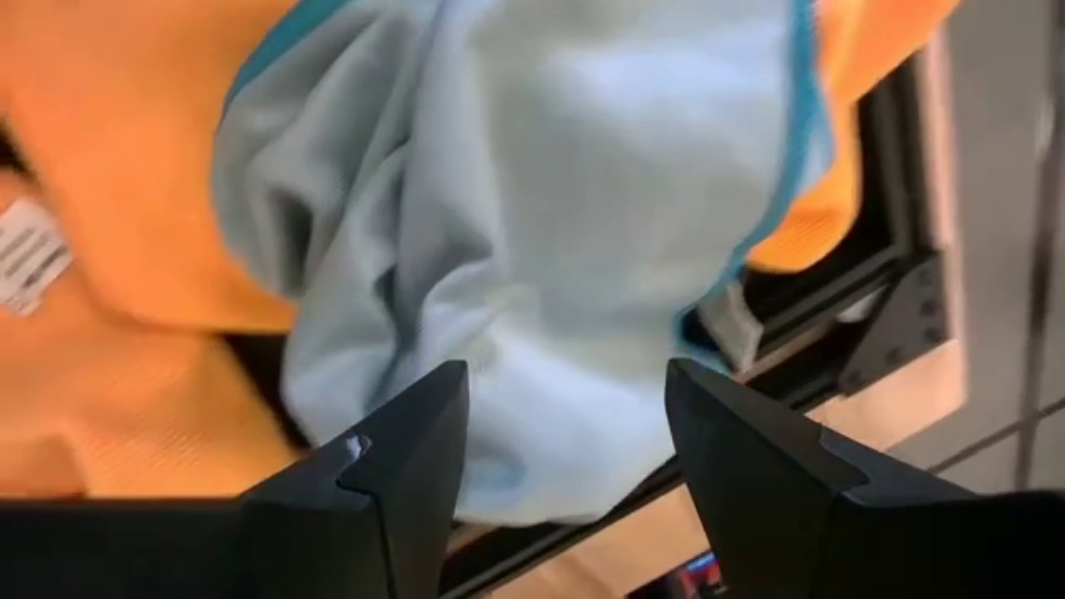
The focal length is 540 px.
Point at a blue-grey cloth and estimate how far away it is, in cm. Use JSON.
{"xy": [511, 167], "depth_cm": 11.9}
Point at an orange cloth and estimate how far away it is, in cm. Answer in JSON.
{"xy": [871, 30], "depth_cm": 14.8}
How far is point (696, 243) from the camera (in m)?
0.156
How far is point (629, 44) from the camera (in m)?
0.121
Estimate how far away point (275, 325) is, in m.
0.183
